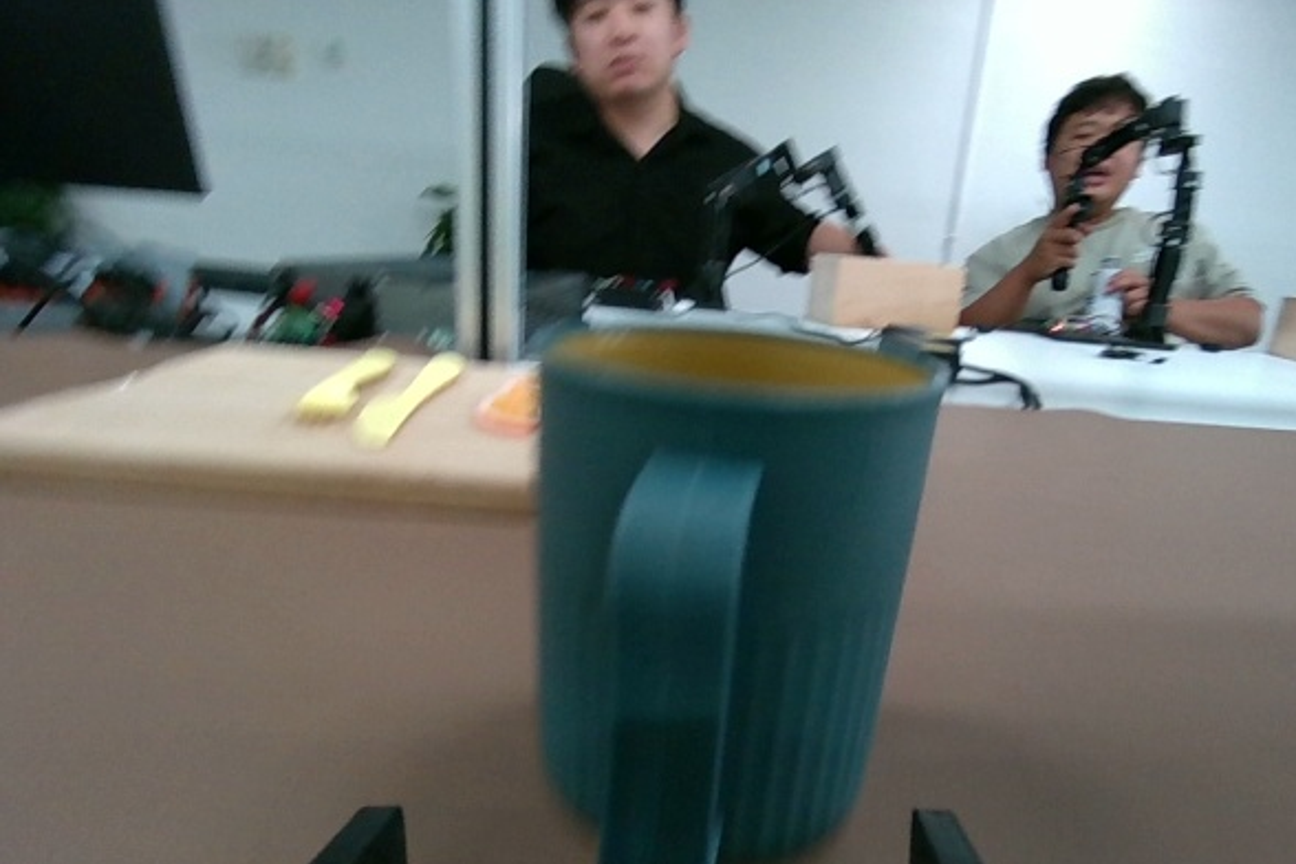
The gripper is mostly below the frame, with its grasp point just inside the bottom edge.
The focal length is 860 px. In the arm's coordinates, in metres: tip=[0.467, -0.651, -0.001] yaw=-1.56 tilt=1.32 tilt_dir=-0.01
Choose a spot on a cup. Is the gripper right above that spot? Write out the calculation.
Cup: pixel (735, 605)
Spot straight below the gripper: (658, 859)
Gap right in the picture ≈ 0.009 m
Gap up in the picture ≈ -0.022 m (as if seen from straight overhead; perspective puts the point's pixel above the landing spot)
Picture right, in the arm's axes = (cos(yaw), sin(yaw)) = (cos(-1.56), sin(-1.56)) = (0.011, -1.000)
Picture up, in the arm's axes = (-sin(yaw), cos(yaw)) = (1.000, 0.011)
Move = gap right × picture right + gap up × picture up = 0.009 × (0.011, -1.000) + (-0.022) × (1.000, 0.011) = (-0.022, -0.009) m
Goal = tip + move = (0.467, -0.651) + (-0.022, -0.009) = (0.445, -0.660) m
Distance to move = √((-0.022)² + (-0.009)²) = 0.024 m
Lined up (within 0.02 m)? 0.024 ≥ 0.02, so no
